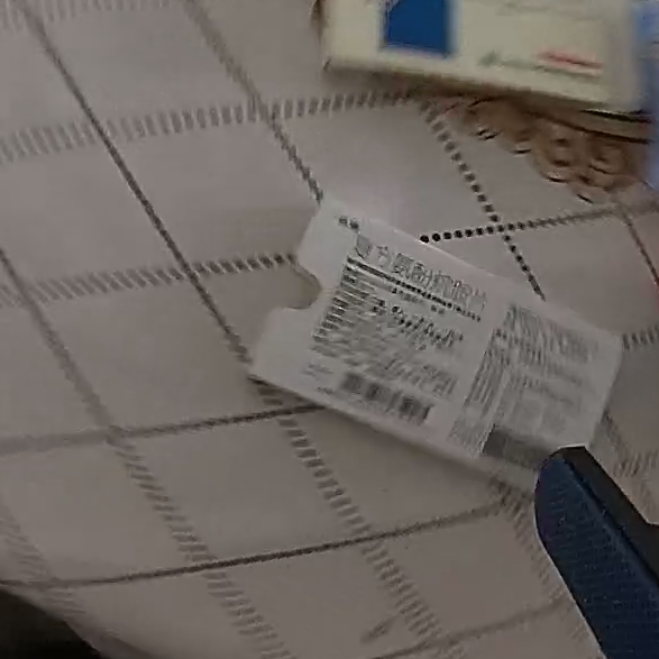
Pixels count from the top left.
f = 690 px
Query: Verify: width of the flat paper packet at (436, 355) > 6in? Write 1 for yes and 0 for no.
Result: 0
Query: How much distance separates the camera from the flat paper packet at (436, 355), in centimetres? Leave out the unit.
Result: 22.7
